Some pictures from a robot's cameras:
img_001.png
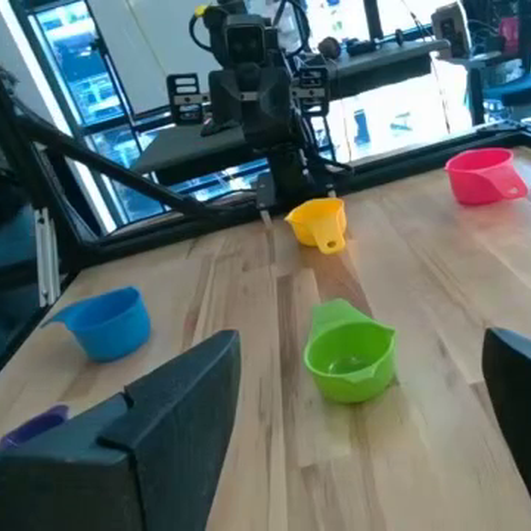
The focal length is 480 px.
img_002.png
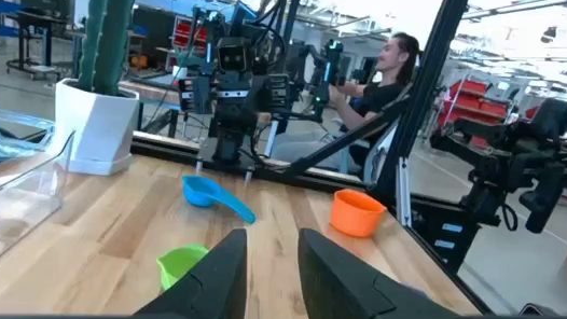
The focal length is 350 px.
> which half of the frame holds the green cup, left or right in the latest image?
Left
